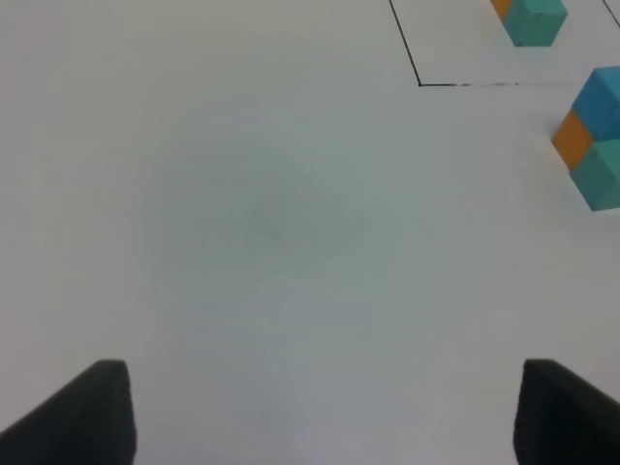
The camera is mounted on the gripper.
Q1. How far from the camera would you say the assembled blocks @ (596, 148) is in cm? Return JSON.
A1. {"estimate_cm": 45.1}

Q2. Would you say pixel (146, 273) is behind pixel (163, 421), depth-wise, from the camera's view? Return JSON.
A2. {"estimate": true}

Q3. What is the depth value of pixel (485, 24) in cm? Return JSON.
A3. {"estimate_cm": 58.6}

Q4. I wonder if pixel (1, 319) is further away from the camera than pixel (437, 72). Return JSON.
A4. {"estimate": false}

Q5. What depth would a depth sensor at the camera report for pixel (350, 320) in cm? Return JSON.
A5. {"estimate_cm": 38.9}

Q6. What depth does the camera see pixel (582, 283) at in cm? Return JSON.
A6. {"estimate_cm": 42.7}

Q7. What's the distance between the assembled blocks @ (596, 148) and pixel (1, 319) in cm? Return JSON.
A7. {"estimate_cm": 43.1}

